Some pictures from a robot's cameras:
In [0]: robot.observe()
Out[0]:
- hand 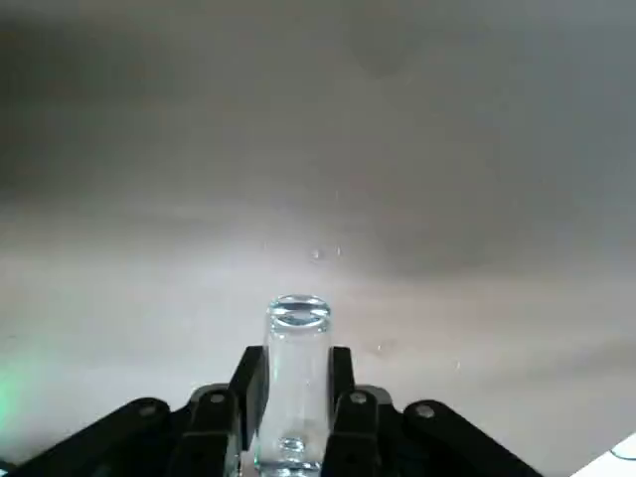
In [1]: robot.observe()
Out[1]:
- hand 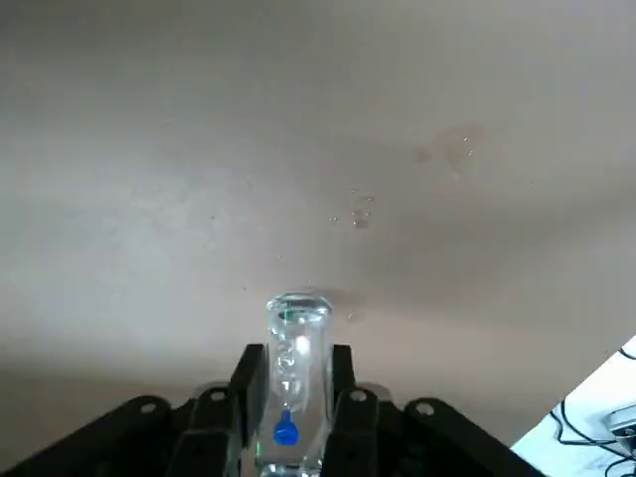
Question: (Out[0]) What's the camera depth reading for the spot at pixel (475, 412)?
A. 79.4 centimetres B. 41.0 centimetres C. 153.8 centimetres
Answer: B

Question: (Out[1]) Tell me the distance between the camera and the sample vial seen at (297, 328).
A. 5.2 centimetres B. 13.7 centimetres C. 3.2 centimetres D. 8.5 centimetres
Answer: B

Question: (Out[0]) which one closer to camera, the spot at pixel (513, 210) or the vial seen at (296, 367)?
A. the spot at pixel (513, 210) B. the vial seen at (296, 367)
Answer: B

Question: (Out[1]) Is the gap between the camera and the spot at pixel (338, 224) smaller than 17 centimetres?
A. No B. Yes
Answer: A

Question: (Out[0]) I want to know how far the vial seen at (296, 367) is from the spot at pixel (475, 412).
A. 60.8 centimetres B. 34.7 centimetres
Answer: B

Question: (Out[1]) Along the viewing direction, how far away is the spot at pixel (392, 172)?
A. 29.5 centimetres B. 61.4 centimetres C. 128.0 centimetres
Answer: A

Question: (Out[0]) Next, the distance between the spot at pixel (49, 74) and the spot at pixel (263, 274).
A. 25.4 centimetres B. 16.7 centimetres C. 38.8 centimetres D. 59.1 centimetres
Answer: B

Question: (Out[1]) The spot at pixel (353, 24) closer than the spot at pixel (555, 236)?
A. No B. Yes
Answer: B

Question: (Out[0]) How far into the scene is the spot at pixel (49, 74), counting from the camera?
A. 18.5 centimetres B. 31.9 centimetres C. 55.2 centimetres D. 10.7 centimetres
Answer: A

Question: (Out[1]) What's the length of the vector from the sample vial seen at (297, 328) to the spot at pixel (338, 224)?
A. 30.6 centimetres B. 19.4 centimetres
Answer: B

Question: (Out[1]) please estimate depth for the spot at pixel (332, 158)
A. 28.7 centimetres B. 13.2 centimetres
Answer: A

